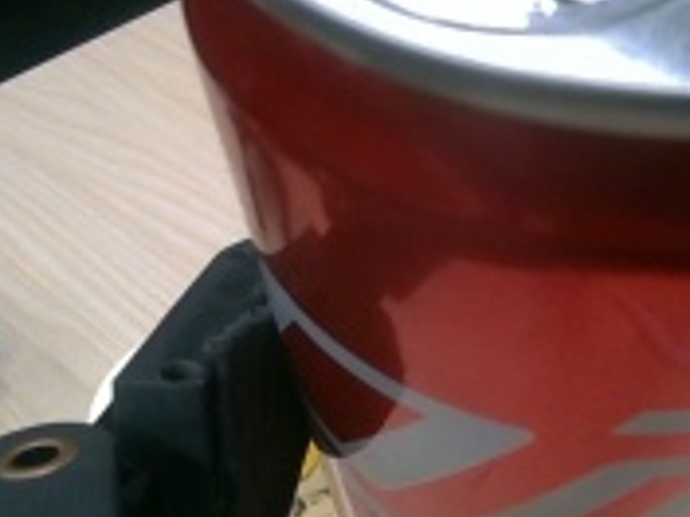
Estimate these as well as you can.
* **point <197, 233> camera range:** 47.9 cm
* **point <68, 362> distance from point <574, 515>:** 39.2 cm
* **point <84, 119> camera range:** 55.9 cm
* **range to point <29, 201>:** 51.1 cm
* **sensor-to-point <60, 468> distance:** 6.8 cm
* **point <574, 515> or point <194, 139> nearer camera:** point <574, 515>
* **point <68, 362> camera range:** 43.1 cm
